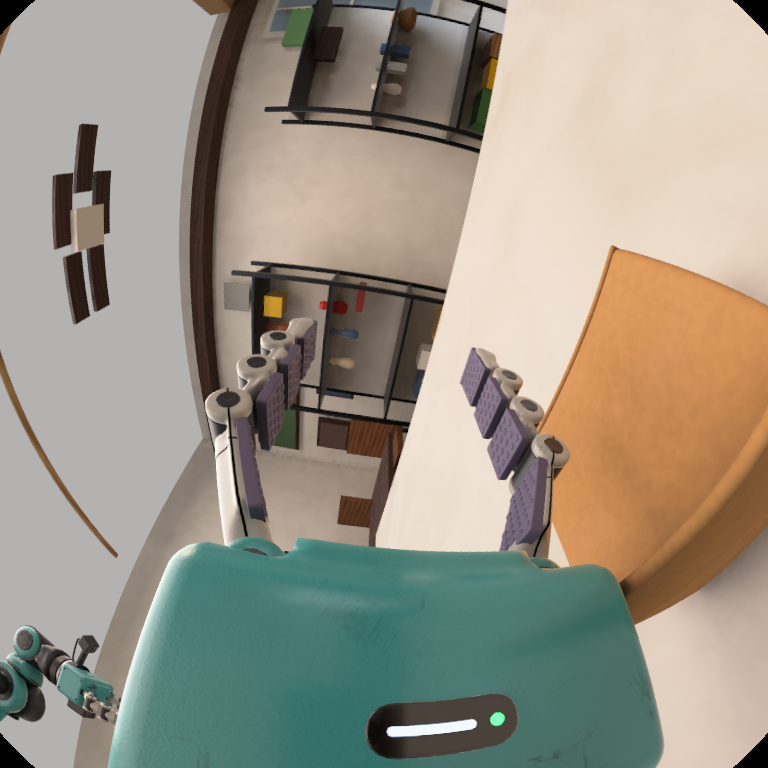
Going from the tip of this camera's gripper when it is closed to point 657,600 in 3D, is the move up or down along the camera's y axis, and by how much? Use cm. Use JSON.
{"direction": "down", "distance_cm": 7.7}

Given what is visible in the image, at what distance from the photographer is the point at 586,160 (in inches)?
11.08

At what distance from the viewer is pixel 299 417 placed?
3.94m

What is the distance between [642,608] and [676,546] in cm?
5.5

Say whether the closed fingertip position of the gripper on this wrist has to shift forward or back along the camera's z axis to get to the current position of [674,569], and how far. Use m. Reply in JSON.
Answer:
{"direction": "back", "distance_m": 0.112}

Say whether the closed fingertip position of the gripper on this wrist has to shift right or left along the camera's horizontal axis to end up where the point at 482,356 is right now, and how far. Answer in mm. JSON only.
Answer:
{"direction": "right", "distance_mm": 44}

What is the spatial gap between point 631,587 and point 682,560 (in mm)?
13

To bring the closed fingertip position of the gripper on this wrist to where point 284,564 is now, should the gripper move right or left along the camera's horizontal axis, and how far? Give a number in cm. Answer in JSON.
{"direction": "left", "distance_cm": 1.9}

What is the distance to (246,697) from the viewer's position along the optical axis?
0.02 m

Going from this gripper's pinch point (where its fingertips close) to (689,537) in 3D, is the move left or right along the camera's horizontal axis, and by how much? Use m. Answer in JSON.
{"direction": "right", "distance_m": 0.048}

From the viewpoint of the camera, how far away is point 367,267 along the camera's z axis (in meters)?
2.98

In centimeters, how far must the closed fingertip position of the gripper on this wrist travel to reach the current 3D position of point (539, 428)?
11.9

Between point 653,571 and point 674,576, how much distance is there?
2.3 cm

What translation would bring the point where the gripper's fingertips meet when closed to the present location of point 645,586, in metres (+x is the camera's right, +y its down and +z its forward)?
(0.049, 0.051, -0.111)

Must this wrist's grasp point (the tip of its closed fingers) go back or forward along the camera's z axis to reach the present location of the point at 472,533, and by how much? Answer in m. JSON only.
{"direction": "forward", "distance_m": 0.365}

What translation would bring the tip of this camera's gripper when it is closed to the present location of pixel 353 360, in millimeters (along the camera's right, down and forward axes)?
(-275, -200, 2619)

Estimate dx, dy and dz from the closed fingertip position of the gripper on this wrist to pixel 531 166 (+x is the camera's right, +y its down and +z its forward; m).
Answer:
(0.270, -0.395, 0.288)

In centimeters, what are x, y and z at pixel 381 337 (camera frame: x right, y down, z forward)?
(-2.3, -43.0, 287.2)

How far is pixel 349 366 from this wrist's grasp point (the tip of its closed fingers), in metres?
2.62

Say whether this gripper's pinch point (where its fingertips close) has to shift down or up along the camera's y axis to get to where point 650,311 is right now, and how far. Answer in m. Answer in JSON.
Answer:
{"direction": "up", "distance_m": 0.025}
